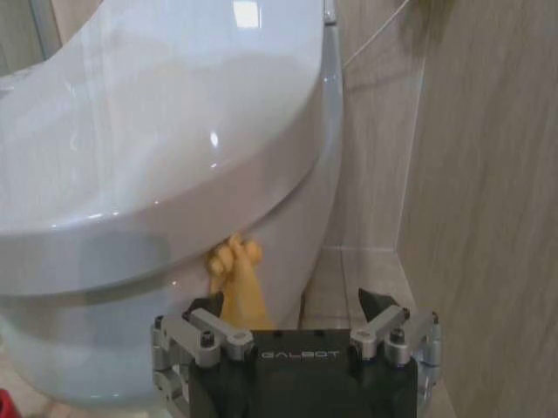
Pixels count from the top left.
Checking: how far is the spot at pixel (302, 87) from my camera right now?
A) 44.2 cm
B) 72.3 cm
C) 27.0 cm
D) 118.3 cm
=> C)
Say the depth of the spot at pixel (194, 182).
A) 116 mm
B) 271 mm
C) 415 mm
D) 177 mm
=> D)
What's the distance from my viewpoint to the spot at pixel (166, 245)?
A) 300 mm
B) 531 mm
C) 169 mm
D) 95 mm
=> C)
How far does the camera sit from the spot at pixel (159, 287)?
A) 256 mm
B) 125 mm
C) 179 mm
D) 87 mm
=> C)
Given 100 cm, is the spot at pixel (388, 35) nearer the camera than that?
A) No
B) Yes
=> B)
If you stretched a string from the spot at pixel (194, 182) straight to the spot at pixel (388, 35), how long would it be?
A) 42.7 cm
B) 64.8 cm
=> B)
